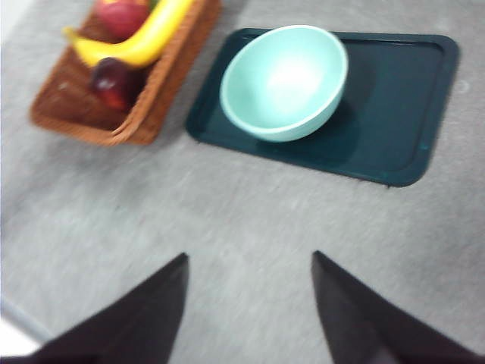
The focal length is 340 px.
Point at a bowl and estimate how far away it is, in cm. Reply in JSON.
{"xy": [285, 80], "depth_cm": 37.4}
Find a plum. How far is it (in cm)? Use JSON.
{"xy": [114, 83], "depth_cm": 39.9}
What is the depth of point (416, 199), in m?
0.292
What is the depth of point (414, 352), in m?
0.066
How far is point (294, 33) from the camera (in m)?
0.343
